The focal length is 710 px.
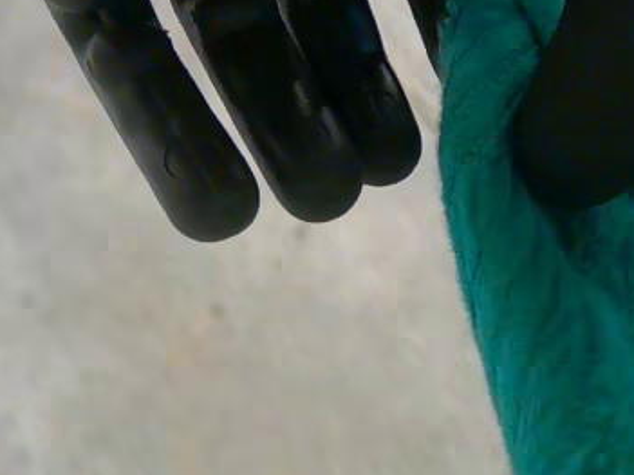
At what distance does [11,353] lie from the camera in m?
0.654

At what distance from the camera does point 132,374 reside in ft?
2.046

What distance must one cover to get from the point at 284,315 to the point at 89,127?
0.298 m

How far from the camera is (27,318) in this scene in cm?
66.6

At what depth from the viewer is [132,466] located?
589 mm

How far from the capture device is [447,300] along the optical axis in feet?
1.968

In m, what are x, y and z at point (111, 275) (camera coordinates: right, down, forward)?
(-0.184, 0.034, 0.669)

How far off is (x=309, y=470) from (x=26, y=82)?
0.513 m

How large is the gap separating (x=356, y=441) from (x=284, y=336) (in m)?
0.109

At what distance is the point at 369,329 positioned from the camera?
60.1 centimetres

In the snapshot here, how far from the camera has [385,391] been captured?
1.888 ft

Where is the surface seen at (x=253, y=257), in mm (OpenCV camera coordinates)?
(-55, 18, 651)

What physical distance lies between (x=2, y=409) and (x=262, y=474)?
0.236 metres

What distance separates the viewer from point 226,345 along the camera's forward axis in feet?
2.030

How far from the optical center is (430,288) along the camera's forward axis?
23.89 inches

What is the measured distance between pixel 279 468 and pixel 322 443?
39 mm

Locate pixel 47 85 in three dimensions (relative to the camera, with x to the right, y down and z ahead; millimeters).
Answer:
(-281, -161, 780)
